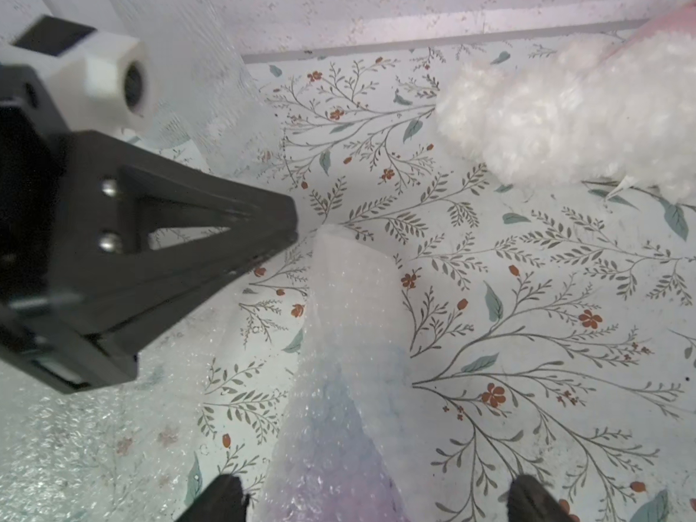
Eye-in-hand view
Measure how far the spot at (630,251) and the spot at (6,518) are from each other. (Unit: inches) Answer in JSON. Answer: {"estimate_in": 20.2}
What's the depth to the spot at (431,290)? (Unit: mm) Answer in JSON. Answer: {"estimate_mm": 321}
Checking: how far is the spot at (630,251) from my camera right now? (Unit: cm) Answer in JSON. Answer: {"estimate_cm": 29.9}
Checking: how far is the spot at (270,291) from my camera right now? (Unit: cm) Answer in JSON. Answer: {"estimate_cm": 35.4}
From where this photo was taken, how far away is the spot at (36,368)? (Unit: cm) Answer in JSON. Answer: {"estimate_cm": 14.6}
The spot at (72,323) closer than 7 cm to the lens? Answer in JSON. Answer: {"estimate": false}
